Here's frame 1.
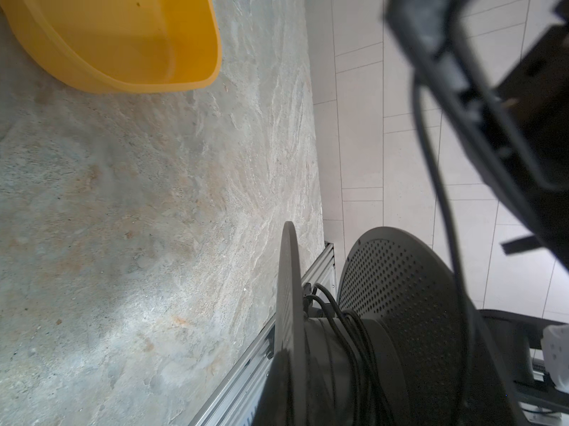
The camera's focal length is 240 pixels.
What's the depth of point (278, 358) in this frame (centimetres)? About 8.5 centimeters
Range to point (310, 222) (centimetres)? About 65.4 centimeters
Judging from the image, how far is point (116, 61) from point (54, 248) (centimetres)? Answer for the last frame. About 17.1 centimeters
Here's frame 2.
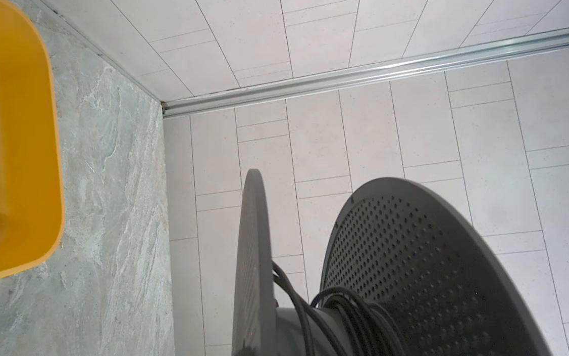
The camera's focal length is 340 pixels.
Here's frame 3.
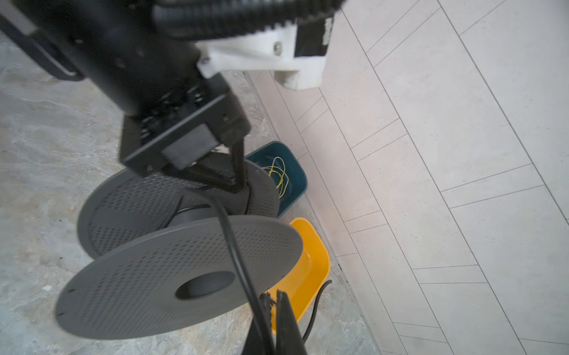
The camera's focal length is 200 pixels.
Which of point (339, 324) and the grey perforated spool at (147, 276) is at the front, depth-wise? The grey perforated spool at (147, 276)
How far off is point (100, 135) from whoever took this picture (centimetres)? About 39.3 centimeters
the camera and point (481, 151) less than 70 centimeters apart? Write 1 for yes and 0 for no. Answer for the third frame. 1
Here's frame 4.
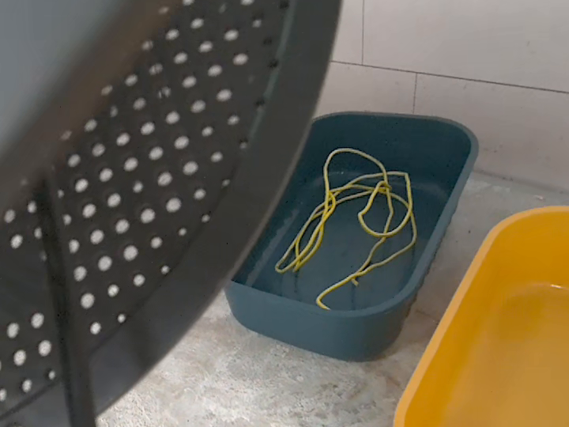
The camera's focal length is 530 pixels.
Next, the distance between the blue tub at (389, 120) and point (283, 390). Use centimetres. About 27.2 centimeters
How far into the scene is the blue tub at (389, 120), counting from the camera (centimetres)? About 56.7 centimeters
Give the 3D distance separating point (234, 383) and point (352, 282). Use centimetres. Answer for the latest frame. About 13.5 centimeters
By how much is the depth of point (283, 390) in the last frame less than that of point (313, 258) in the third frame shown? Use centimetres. 15.5 centimeters
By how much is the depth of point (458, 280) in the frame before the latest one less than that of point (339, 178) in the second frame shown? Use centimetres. 36.9 centimeters
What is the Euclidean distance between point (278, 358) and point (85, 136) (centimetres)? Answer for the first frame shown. About 25.1 centimeters
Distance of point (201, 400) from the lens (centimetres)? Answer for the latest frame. About 41.4 centimeters
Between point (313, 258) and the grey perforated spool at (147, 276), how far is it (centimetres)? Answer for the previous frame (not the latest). About 49.5 centimeters
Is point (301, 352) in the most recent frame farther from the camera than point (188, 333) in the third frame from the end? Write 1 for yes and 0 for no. 0
